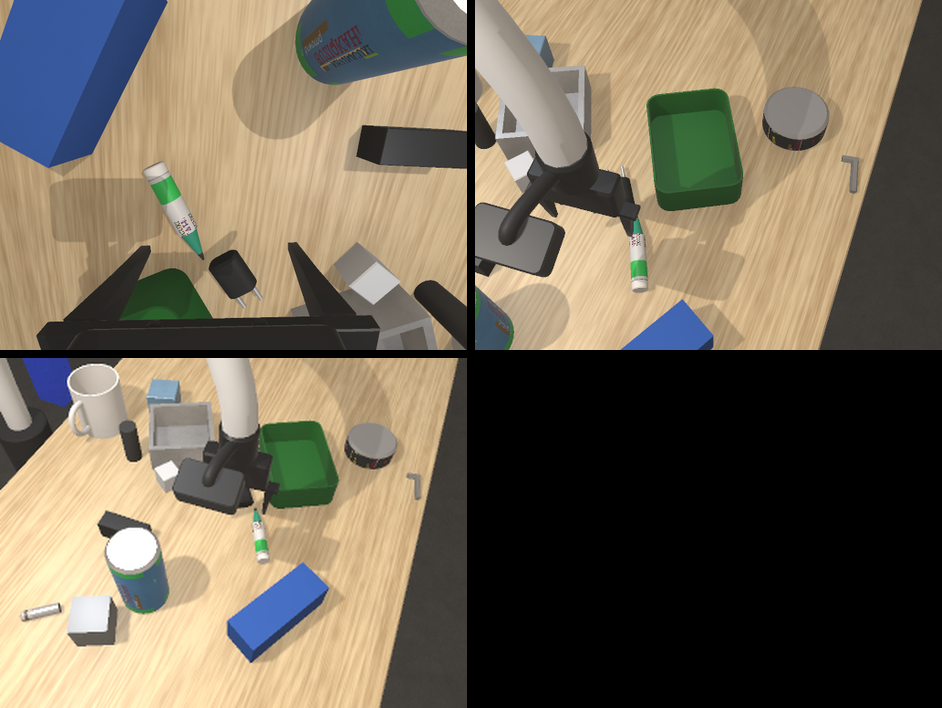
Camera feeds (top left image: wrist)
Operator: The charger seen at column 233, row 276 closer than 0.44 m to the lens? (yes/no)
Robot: Yes
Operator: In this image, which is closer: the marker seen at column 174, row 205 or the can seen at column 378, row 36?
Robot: The nearer one is the can.
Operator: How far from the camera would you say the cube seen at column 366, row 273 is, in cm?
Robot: Roughly 19.7 cm from the viewpoint.
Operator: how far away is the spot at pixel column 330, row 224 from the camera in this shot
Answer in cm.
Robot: Looks like 22.0 cm.
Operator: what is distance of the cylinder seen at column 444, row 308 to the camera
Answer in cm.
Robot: Approximately 21.1 cm.
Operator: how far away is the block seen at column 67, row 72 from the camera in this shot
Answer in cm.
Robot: Maybe 13.5 cm.
